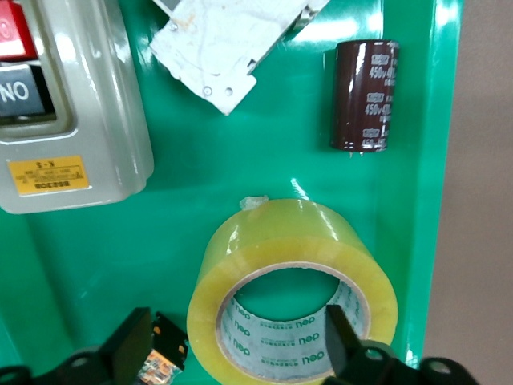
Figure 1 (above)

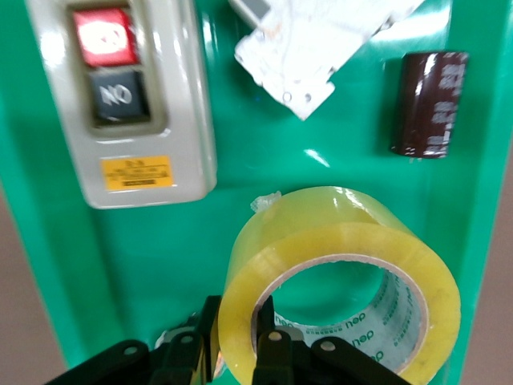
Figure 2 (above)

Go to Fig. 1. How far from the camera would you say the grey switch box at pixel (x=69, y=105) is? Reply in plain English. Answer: Around 119 millimetres.
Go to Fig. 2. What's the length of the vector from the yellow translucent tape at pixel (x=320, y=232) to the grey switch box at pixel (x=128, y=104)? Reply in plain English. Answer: Straight line: 93 millimetres.
